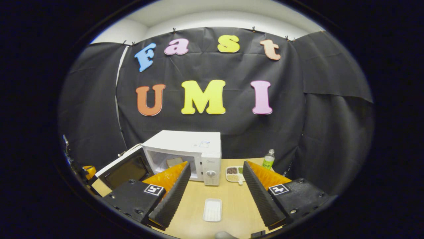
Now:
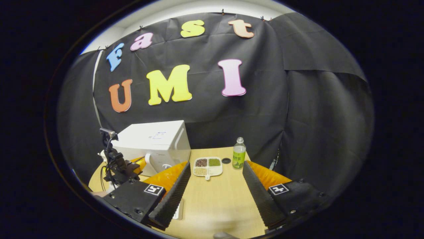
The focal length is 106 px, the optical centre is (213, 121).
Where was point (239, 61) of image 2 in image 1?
[269, 83]
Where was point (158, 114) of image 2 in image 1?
[189, 123]
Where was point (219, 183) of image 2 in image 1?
hidden
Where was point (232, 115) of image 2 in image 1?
[258, 130]
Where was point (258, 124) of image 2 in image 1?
[278, 139]
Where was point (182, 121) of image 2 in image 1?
[219, 133]
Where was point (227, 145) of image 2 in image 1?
[252, 156]
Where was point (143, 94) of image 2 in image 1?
[176, 101]
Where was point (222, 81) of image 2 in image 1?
[253, 100]
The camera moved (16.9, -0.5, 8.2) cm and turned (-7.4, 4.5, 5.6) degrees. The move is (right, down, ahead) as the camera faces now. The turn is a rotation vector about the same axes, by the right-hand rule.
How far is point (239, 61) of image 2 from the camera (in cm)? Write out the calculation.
Match in image 1: (269, 83)
Lens distortion: too large to triangulate
Estimated depth ≈ 63.3 cm
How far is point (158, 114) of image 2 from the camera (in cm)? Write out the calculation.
Match in image 1: (189, 123)
Lens distortion: too large to triangulate
Estimated depth ≈ 74.3 cm
